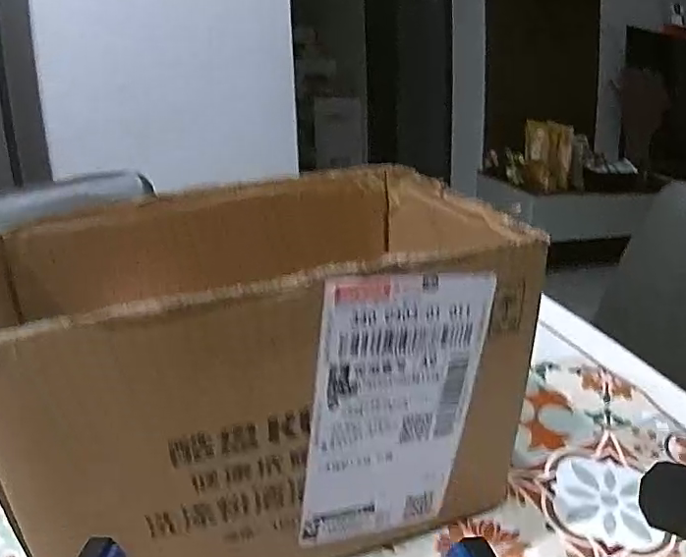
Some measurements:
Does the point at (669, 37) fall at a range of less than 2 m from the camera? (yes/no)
No

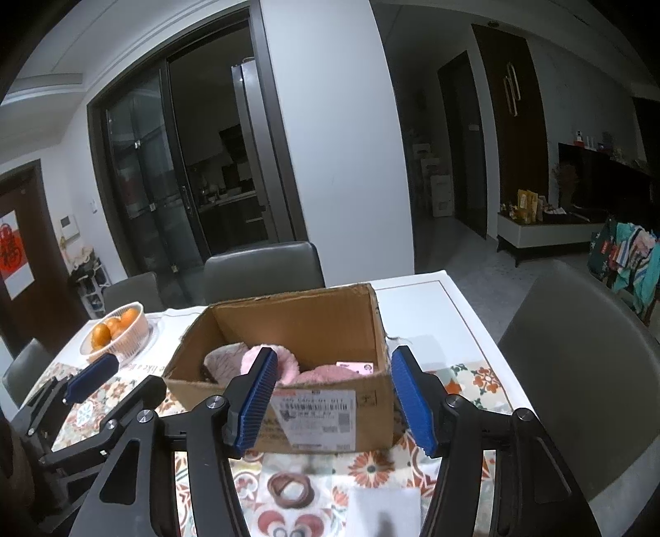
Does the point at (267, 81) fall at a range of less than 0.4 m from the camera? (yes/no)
No

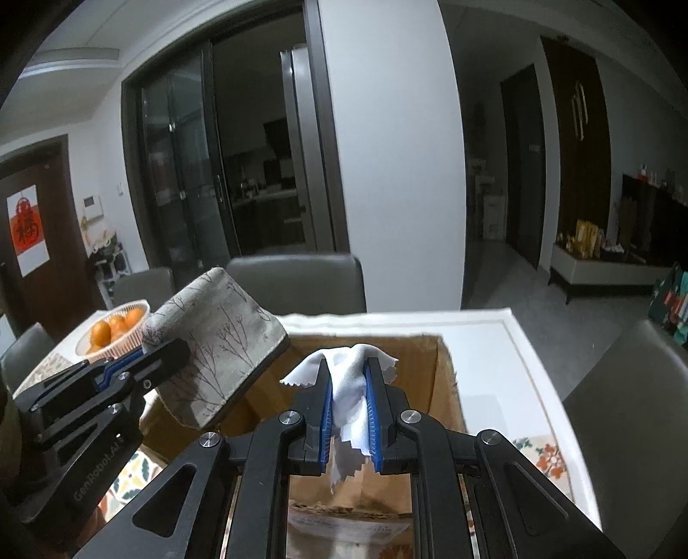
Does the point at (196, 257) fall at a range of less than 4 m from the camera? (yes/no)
Yes

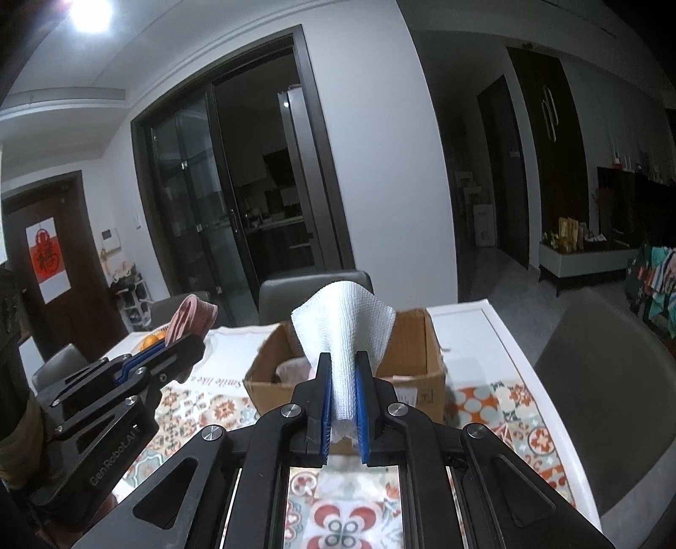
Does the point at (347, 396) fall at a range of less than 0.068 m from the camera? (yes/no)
No

